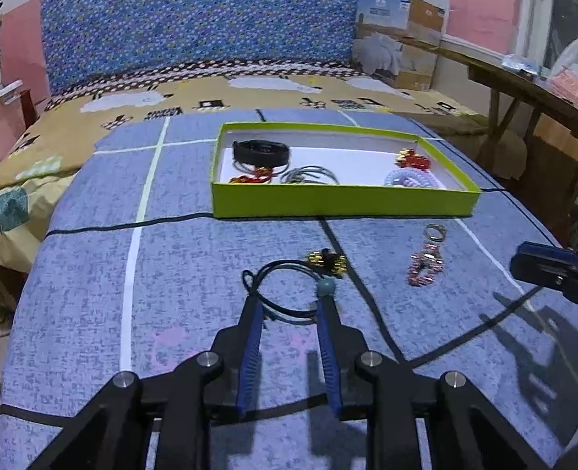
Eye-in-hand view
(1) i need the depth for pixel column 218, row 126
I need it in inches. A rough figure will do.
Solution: I'd estimate 15in.
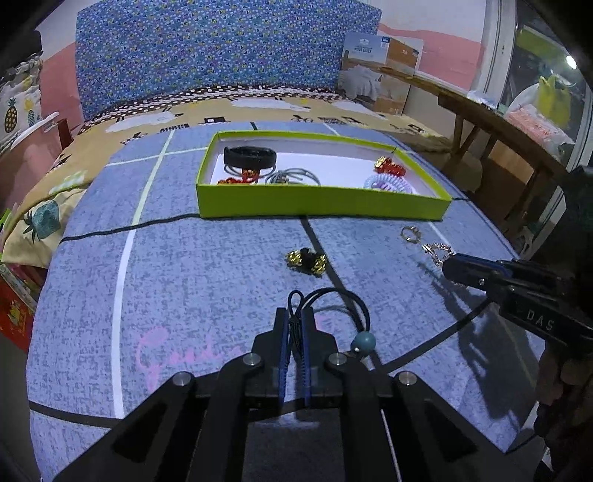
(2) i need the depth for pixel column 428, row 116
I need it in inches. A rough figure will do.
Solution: I'd estimate 41in.
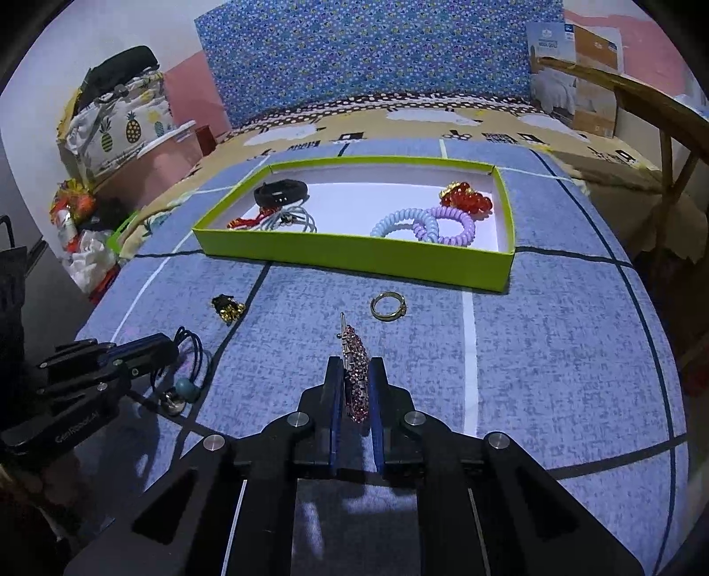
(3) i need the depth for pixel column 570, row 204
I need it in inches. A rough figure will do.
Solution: I'd estimate 9in.
